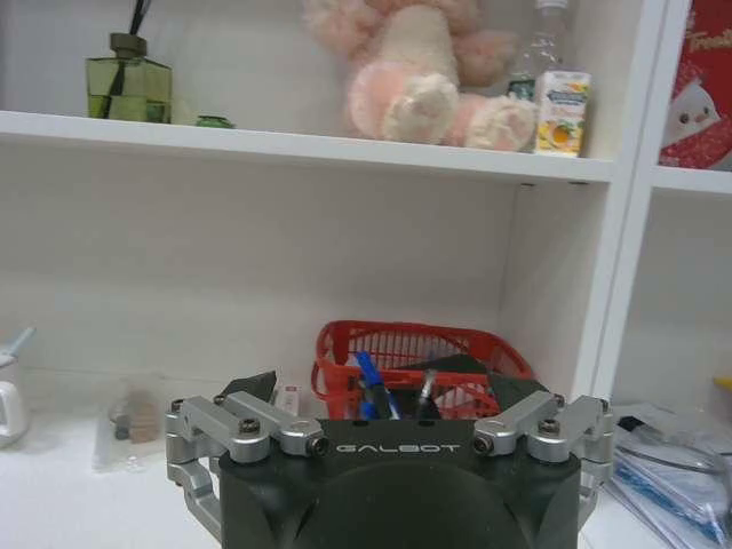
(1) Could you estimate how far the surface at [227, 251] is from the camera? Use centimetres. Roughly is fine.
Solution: Around 64cm.
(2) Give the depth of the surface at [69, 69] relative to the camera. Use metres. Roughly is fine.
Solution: Depth: 0.59m.
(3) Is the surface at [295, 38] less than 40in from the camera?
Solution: Yes
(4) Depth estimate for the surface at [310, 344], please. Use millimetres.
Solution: I'd estimate 665mm.
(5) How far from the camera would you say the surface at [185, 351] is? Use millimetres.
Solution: That's 667mm.
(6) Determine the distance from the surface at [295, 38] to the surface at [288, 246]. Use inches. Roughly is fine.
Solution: My estimate is 11in.
